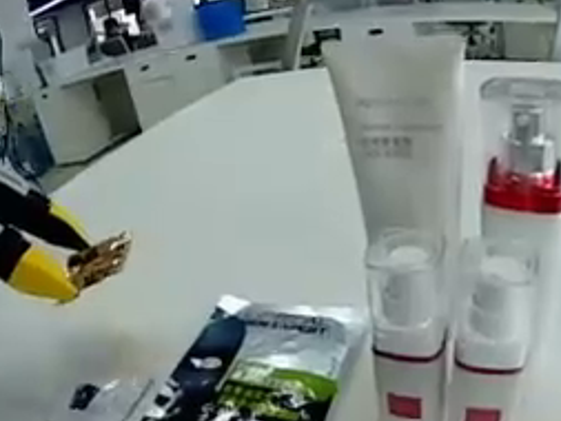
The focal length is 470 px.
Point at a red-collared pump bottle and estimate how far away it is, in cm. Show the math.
Location: (404, 255)
Endpoints: (372, 349), (445, 346)
Size in pixels = sqrt((445 - 372)**2 + (349 - 346)**2) = 73 px
Real size ~ 2.8 cm
Distance = focal length * real size / size in pixels = 470 * 2.8 / 73 = 18.0 cm
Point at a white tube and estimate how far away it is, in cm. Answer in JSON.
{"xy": [400, 87], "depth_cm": 17.7}
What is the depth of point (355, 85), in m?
0.184
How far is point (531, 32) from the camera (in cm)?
349.9
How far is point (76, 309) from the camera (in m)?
0.411
